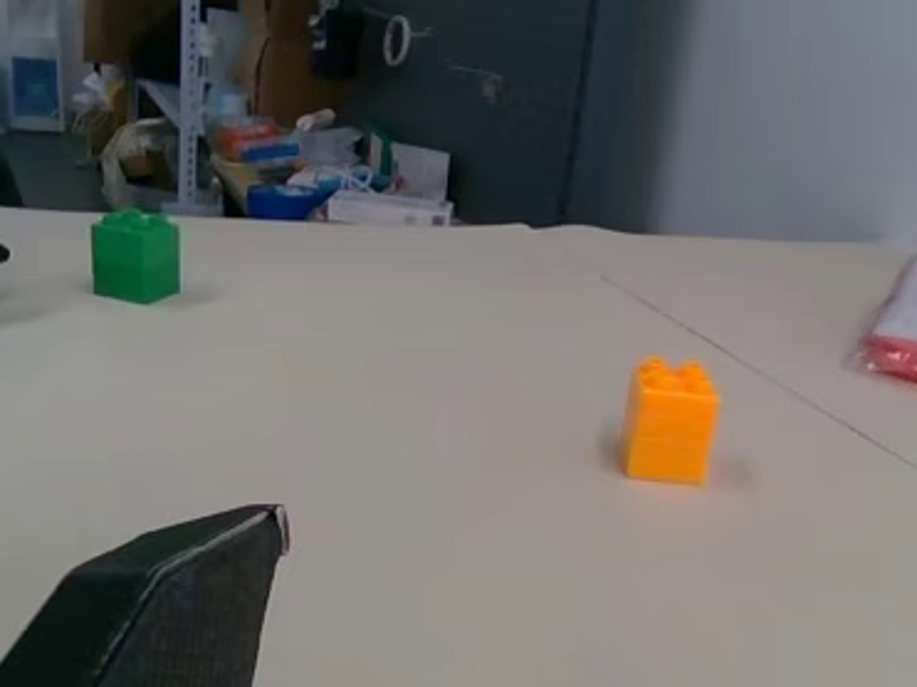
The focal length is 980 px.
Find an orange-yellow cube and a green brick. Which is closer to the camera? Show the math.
Orange-yellow cube: at (671, 418), depth ≈ 37.1 cm
Green brick: at (132, 245), depth ≈ 47.9 cm
Comparison: 37.1 < 47.9
Answer: orange-yellow cube
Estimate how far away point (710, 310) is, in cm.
62.8
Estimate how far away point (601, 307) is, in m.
0.60
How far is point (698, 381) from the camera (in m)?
0.37
